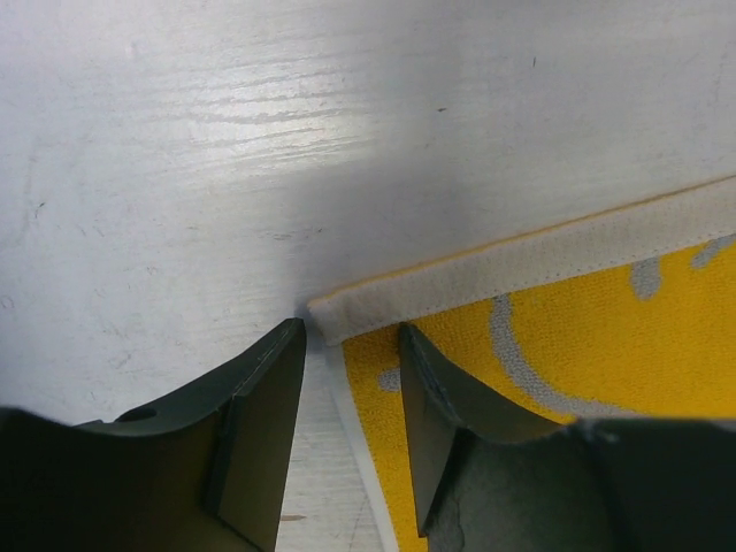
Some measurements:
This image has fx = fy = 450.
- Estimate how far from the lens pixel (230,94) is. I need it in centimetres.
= 12.7
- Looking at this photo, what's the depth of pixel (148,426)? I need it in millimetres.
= 64
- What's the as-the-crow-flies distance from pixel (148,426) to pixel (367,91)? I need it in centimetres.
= 10.0
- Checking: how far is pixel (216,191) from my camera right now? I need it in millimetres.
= 137
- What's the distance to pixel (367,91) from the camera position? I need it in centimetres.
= 12.4
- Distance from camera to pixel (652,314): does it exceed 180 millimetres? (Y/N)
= N
